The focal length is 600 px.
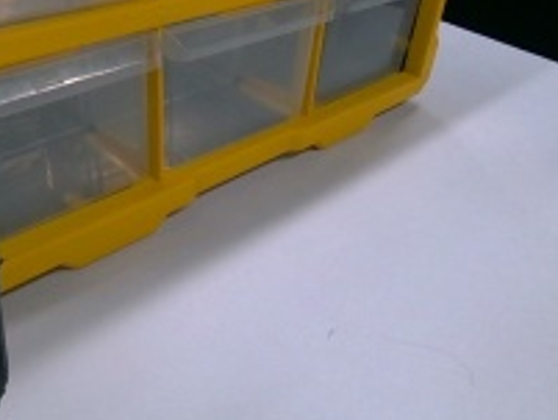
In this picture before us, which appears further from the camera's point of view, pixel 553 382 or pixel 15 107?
pixel 553 382

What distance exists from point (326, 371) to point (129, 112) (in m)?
0.149

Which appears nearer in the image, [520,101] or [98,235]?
[98,235]

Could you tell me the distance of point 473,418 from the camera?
0.251 meters

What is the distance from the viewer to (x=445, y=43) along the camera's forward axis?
60.6 centimetres

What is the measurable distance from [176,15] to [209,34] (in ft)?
0.070

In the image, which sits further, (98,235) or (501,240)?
(501,240)

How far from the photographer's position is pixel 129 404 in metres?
0.232

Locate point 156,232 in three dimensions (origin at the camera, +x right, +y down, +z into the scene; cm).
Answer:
(-6.6, 1.2, 32.0)

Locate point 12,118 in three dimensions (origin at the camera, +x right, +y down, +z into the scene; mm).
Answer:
(-108, -37, 237)

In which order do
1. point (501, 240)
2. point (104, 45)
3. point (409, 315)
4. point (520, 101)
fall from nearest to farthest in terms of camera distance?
point (104, 45) < point (409, 315) < point (501, 240) < point (520, 101)

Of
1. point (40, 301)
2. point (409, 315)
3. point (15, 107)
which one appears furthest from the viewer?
point (409, 315)

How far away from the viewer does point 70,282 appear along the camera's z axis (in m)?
0.282

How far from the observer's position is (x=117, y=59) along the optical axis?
0.827 ft

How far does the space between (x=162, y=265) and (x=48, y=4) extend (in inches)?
5.24

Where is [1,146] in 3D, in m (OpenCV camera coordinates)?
(-0.115, -0.026, 0.240)

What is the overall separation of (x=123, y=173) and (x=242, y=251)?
0.073 meters

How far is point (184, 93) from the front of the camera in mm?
305

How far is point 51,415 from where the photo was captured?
0.731ft

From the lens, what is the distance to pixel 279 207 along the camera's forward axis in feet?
1.157

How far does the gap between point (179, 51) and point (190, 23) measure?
0.015 m

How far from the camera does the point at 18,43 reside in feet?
0.714

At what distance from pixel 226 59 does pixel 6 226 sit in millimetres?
138
